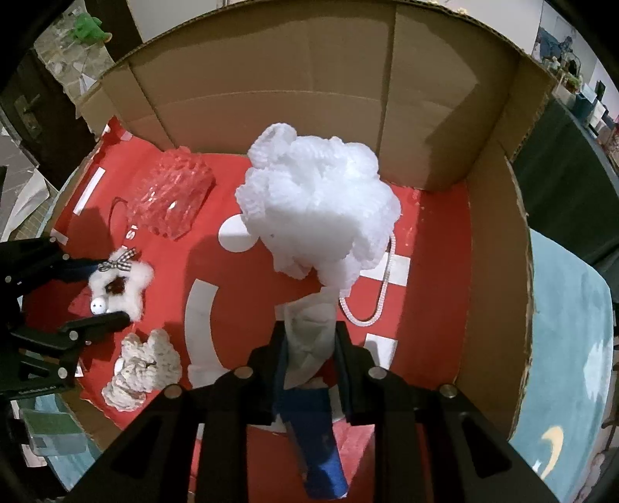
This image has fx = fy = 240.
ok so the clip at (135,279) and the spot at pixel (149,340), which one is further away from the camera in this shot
the clip at (135,279)
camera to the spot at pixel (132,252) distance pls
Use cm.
15.0 cm
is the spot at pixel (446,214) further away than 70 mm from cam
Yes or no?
yes
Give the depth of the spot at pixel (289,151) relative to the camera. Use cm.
8.8 cm
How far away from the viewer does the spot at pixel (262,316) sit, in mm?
142 mm
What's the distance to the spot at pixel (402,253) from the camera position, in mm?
152 mm
